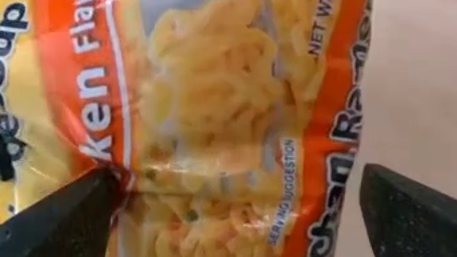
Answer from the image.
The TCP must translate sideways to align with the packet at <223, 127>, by 0.004 m to the left.
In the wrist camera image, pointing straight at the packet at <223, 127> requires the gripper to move up.
